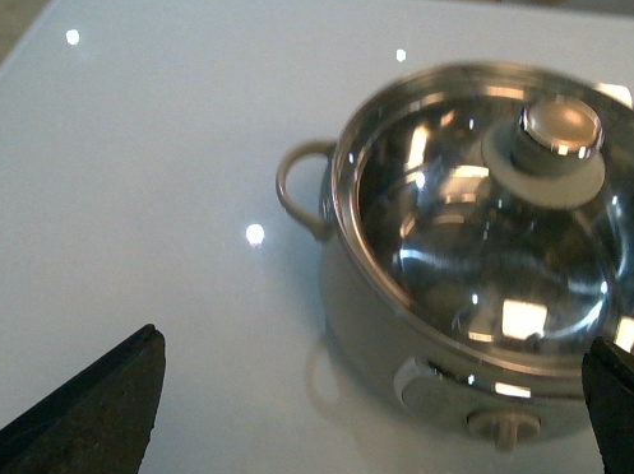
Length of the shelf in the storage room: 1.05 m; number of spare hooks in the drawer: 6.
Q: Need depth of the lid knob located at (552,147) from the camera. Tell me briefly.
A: That's 0.264 metres.
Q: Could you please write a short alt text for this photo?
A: A shiny metal pot with a lid sits on a pale, glossy surface, with dark gripper fingers at the lower edges.
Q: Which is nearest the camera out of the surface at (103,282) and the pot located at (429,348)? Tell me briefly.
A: the pot located at (429,348)
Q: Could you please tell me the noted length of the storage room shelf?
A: 1.05 m
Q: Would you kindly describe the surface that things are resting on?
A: It is a smooth, pale, glossy surface that reflects small spots of light.
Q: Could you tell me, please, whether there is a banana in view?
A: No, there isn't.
